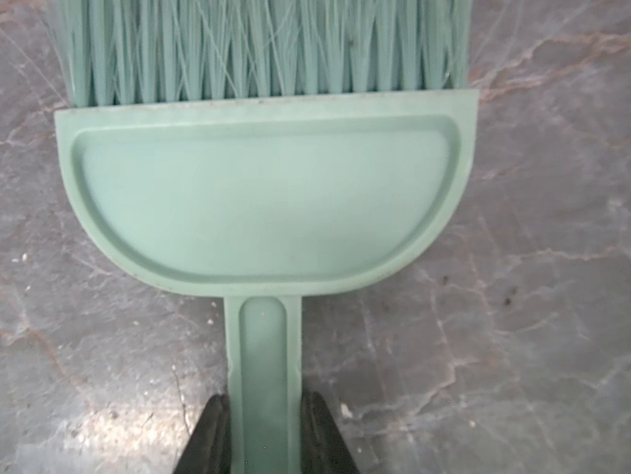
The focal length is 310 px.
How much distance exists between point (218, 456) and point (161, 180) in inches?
2.75

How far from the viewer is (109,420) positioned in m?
0.093

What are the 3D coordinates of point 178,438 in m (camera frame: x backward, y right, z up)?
(-0.096, -0.045, -0.061)

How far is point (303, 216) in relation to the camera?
93mm

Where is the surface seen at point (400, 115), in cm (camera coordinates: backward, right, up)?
(-9.4, 2.3, 3.2)

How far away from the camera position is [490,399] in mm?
104

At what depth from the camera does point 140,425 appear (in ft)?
0.309

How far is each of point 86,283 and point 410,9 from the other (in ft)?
0.425

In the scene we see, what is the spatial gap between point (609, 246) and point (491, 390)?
0.052 metres

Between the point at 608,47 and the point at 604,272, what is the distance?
0.061 m

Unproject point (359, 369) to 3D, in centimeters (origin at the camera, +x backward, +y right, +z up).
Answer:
(-10.1, 1.2, -3.8)

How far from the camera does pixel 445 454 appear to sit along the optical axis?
103mm

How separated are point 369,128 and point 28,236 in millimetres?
115

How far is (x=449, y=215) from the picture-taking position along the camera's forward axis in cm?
9.8

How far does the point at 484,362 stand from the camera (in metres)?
0.104

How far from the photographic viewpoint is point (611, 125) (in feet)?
0.349

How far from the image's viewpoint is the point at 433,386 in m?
0.103

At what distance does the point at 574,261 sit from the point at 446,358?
46 millimetres
